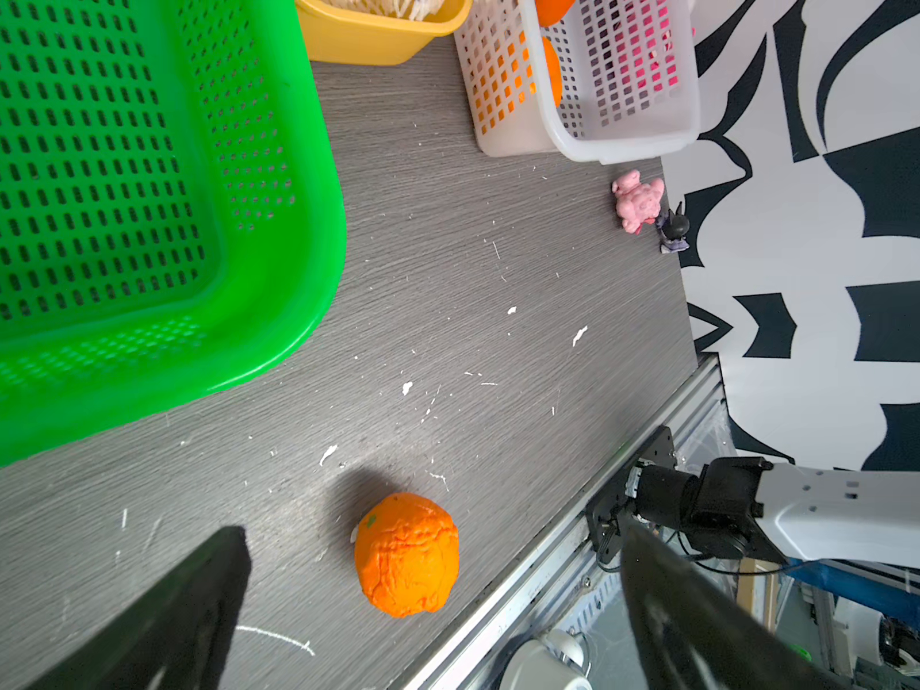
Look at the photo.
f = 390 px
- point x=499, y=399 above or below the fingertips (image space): Above
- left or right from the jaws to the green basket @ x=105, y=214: Left
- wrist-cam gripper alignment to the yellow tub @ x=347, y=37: Left by 48 mm, then up by 134 mm
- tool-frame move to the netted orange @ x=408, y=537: Left by 9 mm, then down by 125 mm, then forward by 96 mm
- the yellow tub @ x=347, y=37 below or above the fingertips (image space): Above
